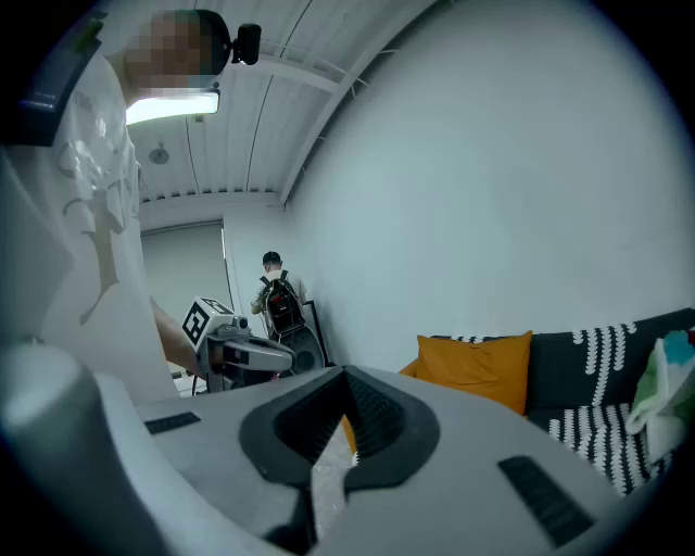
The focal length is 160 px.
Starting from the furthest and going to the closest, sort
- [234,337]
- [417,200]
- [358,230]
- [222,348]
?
1. [358,230]
2. [417,200]
3. [234,337]
4. [222,348]

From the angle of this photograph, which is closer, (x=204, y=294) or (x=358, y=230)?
(x=358, y=230)

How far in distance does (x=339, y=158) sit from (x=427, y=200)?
1.00 meters

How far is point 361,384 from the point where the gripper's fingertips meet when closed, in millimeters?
33

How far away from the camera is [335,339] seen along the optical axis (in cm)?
178.9

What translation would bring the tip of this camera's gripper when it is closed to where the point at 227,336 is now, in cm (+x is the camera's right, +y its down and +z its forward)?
(-17.9, 3.2, 10.5)

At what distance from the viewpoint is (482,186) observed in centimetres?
55.4

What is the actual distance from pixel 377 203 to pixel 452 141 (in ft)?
1.96

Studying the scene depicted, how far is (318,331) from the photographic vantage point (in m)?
1.99

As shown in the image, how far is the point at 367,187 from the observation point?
1.11m

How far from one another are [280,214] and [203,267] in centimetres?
129.6

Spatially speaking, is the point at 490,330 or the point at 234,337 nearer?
the point at 234,337

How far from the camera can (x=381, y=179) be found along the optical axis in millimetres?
1005

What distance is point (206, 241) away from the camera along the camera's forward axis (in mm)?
1729

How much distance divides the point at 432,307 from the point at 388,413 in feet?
3.07

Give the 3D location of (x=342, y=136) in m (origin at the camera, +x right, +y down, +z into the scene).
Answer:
(-0.054, -1.328, 1.221)

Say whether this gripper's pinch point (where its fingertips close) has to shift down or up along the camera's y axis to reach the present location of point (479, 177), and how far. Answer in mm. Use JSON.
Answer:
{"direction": "up", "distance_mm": 522}

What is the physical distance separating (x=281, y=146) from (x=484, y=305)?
2.34 metres

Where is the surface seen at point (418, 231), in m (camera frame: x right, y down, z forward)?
(0.400, -0.278, 0.873)

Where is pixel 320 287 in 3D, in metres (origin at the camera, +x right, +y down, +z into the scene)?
(-0.317, 0.077, 1.865)

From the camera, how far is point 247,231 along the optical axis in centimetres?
196.2

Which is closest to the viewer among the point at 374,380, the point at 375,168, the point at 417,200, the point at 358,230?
the point at 374,380

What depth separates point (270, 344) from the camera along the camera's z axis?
0.25 meters

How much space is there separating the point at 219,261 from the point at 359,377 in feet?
7.87

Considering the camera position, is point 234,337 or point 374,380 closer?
point 374,380

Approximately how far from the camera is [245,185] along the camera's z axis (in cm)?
187.9

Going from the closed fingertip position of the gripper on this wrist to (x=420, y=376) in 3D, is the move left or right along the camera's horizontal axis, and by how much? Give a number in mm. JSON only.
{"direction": "right", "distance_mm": 341}
